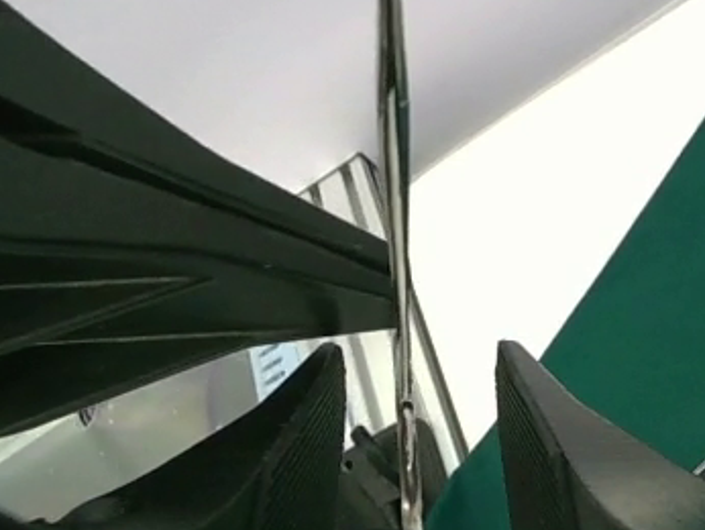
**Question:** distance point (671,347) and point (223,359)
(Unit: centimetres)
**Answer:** 32.2cm

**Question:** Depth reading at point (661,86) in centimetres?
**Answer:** 45.9cm

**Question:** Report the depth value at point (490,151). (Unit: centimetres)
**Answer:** 52.1cm

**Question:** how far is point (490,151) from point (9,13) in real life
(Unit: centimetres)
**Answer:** 43.9cm

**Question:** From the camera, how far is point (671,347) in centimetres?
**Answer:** 39.5cm

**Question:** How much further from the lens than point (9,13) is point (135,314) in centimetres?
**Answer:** 2.7cm

